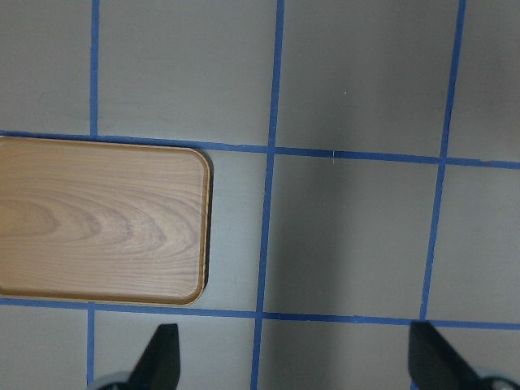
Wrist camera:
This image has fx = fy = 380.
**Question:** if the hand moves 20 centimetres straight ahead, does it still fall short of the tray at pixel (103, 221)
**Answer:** Yes

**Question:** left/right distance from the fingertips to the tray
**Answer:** Left 23.3 centimetres

